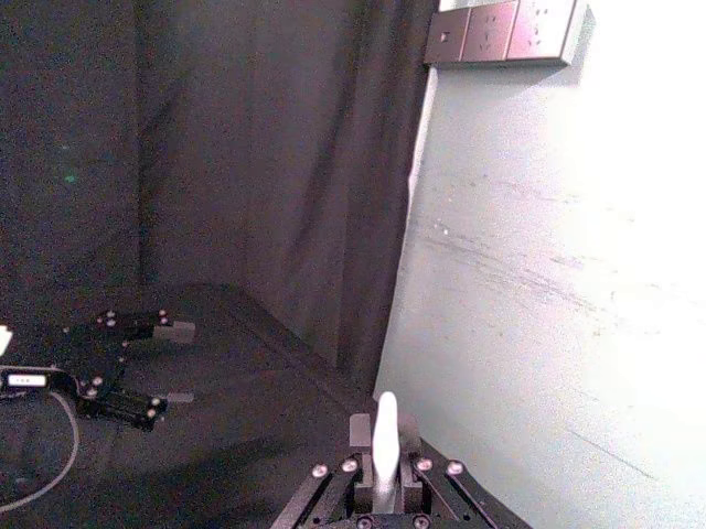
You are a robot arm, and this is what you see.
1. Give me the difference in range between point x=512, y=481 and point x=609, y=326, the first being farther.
Approximately 4.9 inches
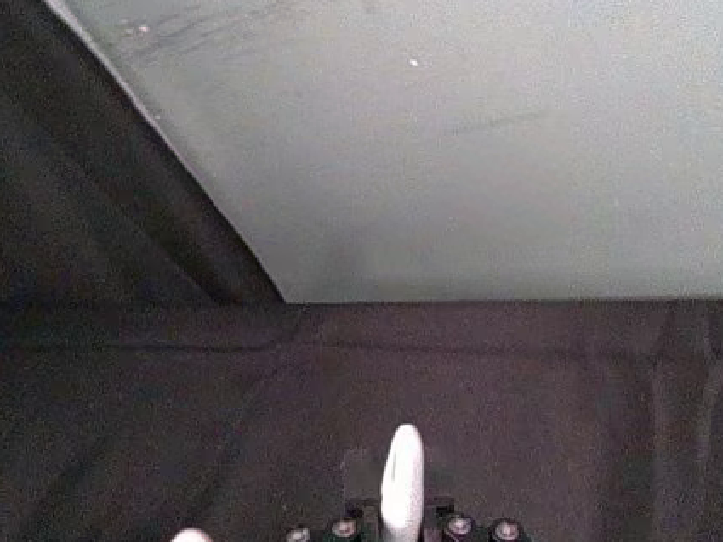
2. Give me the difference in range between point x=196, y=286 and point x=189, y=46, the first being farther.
Approximately 9.2 inches
